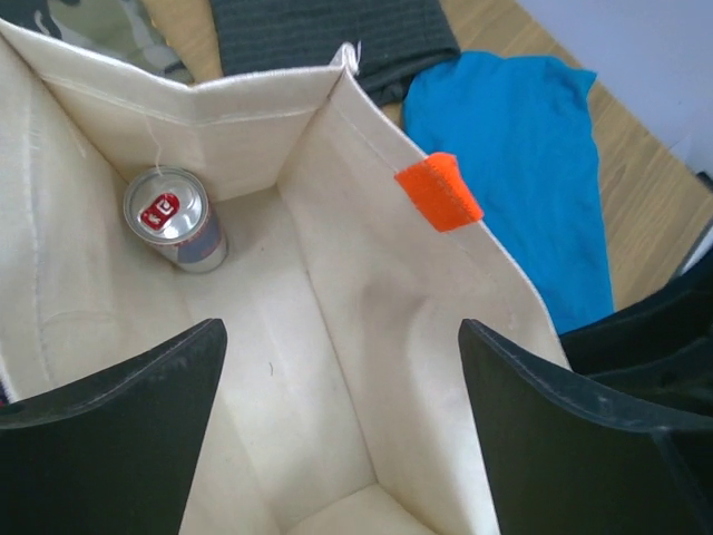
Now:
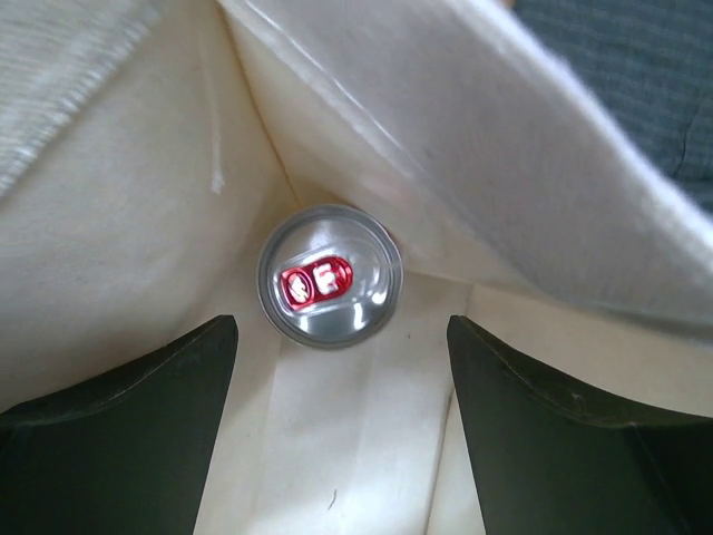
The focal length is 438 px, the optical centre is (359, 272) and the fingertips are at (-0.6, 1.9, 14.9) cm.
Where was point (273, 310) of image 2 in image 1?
[147, 235]
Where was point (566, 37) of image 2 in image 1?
[255, 22]
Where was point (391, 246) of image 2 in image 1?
[192, 178]
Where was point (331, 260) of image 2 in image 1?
[163, 196]
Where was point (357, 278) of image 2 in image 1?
[180, 199]
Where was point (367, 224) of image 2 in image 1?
[171, 171]
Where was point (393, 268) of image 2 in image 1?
[198, 188]
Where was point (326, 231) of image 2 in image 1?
[153, 184]
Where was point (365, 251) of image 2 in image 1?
[179, 184]
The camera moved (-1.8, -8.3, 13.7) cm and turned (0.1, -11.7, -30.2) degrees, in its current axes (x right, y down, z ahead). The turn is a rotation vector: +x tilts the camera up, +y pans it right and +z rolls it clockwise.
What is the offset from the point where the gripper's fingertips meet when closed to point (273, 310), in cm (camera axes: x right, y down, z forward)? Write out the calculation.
Match in image 1: (147, 235)
Lens distortion: small
Without the rotation = (147, 235) rotated by (-0.1, 11.7, 30.2) degrees = (288, 165)
Shift in y = 165 - 310 = -145 px
Pixels from centre = 165 - 272 = -107 px
Depth = (focal length * move down - pixels from centre * move ahead) / shift = (438 * (-8.3) - (-107) * 13.7) / (-145) = (-3635.4 - (-1465.9)) / (-145) = -2169.5 / (-145) = 15.0 cm
Right of the camera = (x - centre x) * depth / focal length = (273 - 359) * 15.0 / 438 = -2.9 cm
Down from the camera = (y - centre y) * depth / focal length = (310 - 272) * 15.0 / 438 = 1.3 cm
Offset = (right, down, depth) - fingertips = (-2.9, 1.3, 15.0) - (-0.6, 1.9, 14.9) = (-2.3, -0.6, 0.1) cm
Between the fingers? maybe
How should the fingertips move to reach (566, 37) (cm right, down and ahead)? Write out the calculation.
Match in image 1: (255, 22)
Lens distortion: small
Without the rotation = (255, 22) rotated by (-0.1, 11.7, 30.2) degrees = (481, 27)
Shift in x = 481 - 566 = -85 px
Pixels from centre = 481 - 359 = 122 px
Depth = (focal length * move right - pixels from centre * move ahead) / shift = (438 * (-1.8) - 122 * 13.7) / (-85) = (-788.4 - 1671.4) / (-85) = -2459.8 / (-85) = 28.9 cm
Right of the camera: about 13.9 cm
Down from the camera: about -15.8 cm
Offset = (right, down, depth) - fingertips = (13.9, -15.8, 28.9) - (-0.6, 1.9, 14.9) = (14.5, -17.7, 14.0) cm
Between the fingers? no
